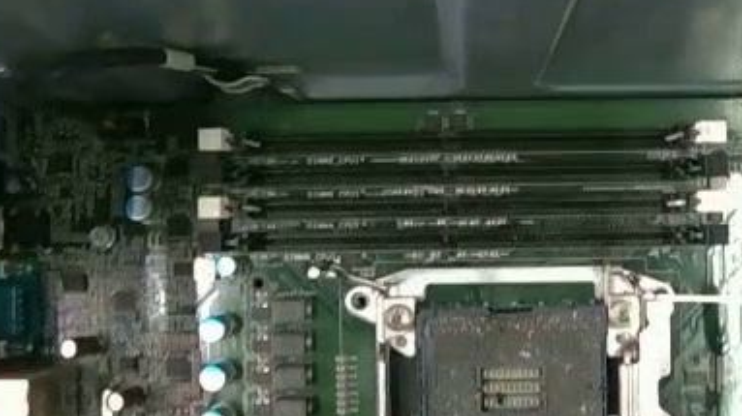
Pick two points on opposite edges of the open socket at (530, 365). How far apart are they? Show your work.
Actual size ≈ 6.7 cm
Opposite edges: (392, 369), (609, 363)
Size in pixels = sqrt((609 - 392)^2 + (369 - 363)^2) = 217 px
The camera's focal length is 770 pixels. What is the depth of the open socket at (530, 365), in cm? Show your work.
Depth = focal length * actual size / size in pixels = 770 * 6.7 / 217 = 23.8 cm
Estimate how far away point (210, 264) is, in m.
0.241
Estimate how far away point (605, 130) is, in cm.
24.0
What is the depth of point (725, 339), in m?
0.242
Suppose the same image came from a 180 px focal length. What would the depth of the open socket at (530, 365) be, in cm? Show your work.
Depth = focal length * actual size / size in pixels = 180 * 6.7 / 217 = 5.6 cm
